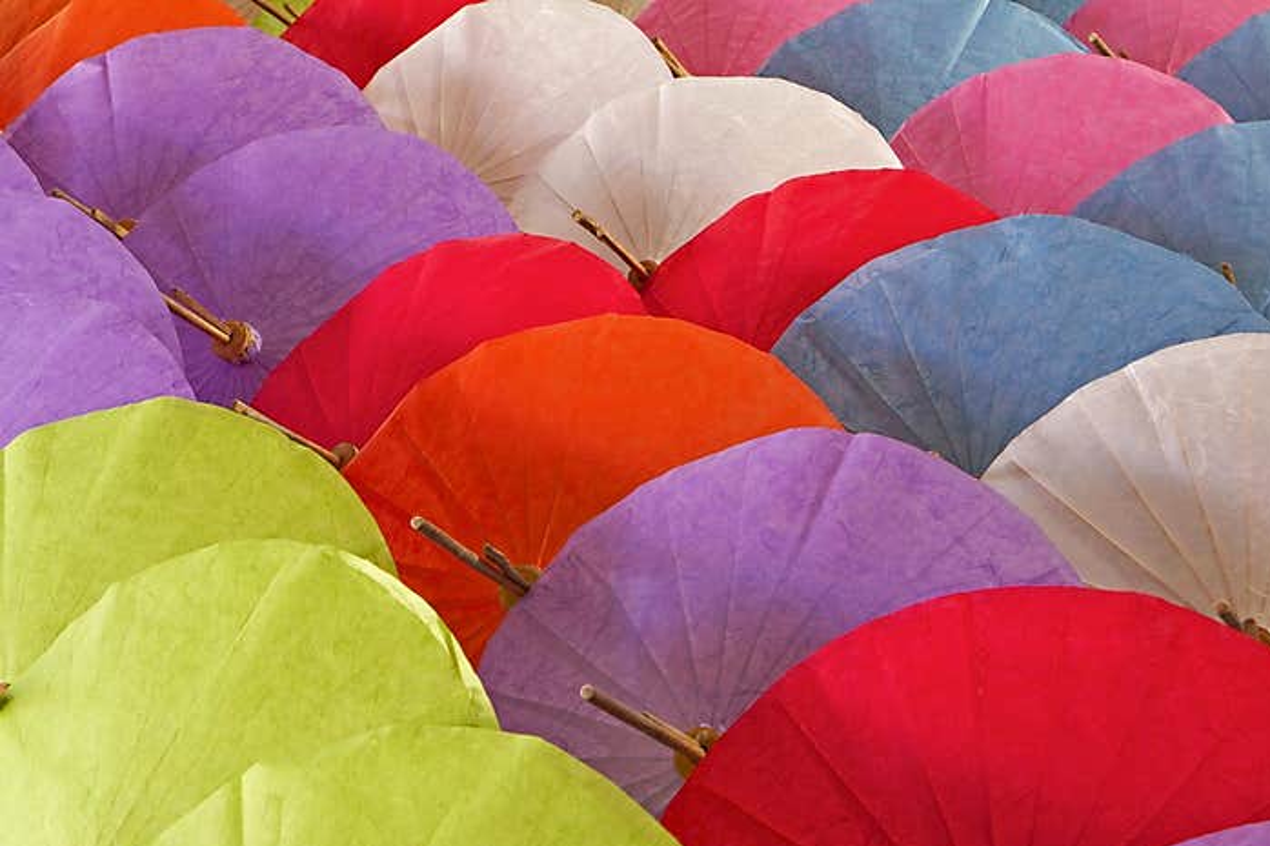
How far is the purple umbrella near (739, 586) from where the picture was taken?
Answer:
Close to 4.33 m.
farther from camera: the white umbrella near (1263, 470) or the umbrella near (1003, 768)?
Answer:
The white umbrella is farther.
